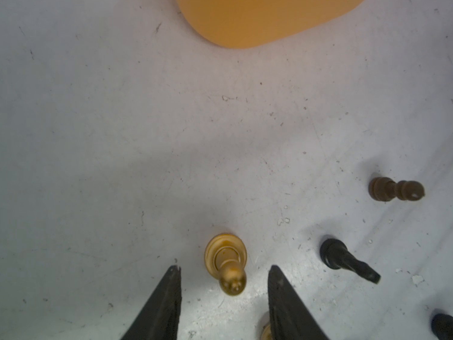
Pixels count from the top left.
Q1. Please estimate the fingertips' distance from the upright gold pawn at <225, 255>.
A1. The gap is 15 mm.

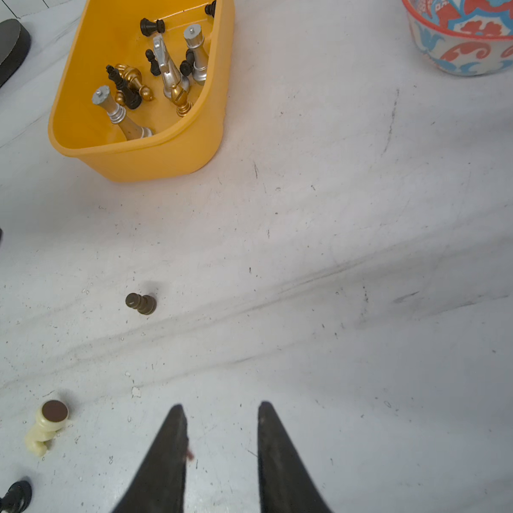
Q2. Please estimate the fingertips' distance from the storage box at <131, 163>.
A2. The gap is 213 mm.

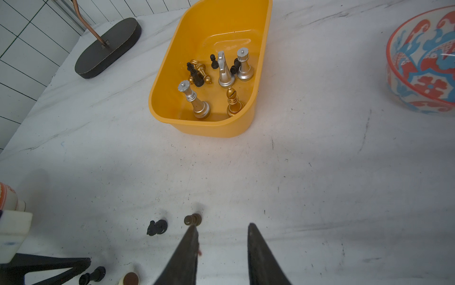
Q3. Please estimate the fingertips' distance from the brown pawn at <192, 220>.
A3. The gap is 120 mm.

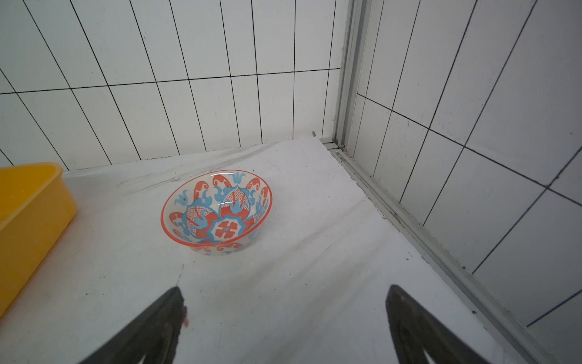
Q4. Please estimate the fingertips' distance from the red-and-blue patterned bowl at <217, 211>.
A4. The gap is 205 mm.

